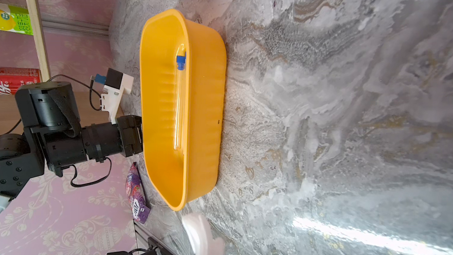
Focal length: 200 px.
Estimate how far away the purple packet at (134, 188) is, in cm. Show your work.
Actual size: about 17.2 cm
Endpoints: (129, 169), (144, 222)
Apparent size = sqrt((144 - 129)^2 + (222 - 169)^2) = 55 px
Distance from the camera = focal length * actual size / apparent size = 200 * 17.2 / 55 = 62.5 cm
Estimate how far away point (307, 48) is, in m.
0.175
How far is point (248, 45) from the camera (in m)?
0.228
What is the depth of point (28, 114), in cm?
28.9
